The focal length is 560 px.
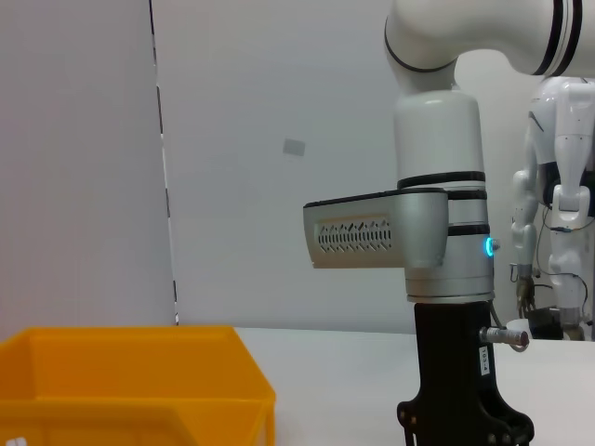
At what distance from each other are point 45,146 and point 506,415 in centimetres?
49.1

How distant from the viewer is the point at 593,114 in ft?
5.619

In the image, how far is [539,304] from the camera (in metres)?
2.298

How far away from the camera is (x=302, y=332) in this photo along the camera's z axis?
798 millimetres

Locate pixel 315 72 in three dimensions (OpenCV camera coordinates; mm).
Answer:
(33, -206, 763)

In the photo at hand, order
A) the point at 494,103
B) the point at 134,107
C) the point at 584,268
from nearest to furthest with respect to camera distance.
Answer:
the point at 134,107, the point at 584,268, the point at 494,103

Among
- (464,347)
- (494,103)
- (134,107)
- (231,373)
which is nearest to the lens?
(464,347)

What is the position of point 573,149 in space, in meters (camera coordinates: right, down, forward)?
(0.849, -0.232, 1.722)

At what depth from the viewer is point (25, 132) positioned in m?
0.559

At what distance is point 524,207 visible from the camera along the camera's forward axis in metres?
2.241

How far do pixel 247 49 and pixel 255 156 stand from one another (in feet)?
0.476

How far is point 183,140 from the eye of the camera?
0.813 meters

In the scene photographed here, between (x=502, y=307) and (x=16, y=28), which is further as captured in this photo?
(x=502, y=307)

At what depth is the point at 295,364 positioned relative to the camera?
0.686 meters

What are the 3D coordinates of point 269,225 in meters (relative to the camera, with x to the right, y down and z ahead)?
(-0.032, -0.001, 0.808)

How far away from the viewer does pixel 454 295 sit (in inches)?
13.84

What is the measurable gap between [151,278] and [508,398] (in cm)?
47.5

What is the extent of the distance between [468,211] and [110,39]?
53.5 centimetres

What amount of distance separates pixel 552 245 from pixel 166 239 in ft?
4.542

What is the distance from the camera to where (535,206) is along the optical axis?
2.223 metres

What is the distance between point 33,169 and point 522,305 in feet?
7.013

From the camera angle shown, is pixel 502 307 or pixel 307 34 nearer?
pixel 307 34

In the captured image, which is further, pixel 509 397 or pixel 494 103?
pixel 494 103
